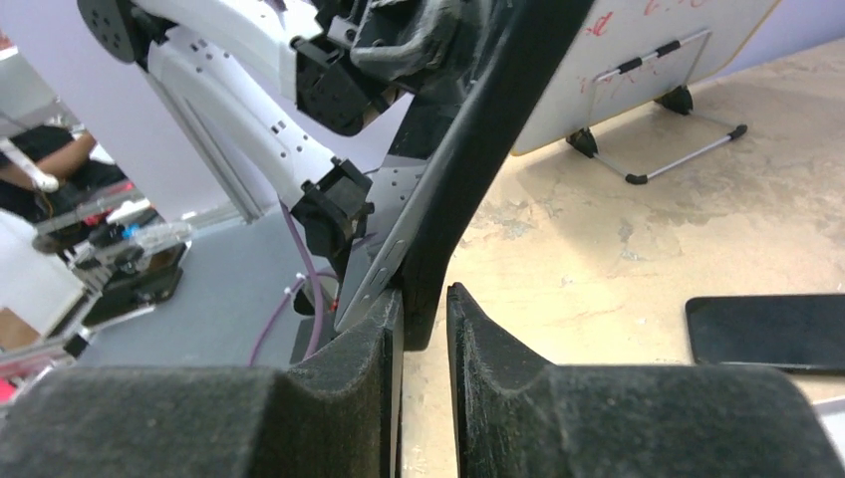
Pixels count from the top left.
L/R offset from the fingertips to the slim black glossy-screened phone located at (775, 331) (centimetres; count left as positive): -26.3
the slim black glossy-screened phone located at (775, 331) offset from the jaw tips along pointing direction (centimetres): 7.0
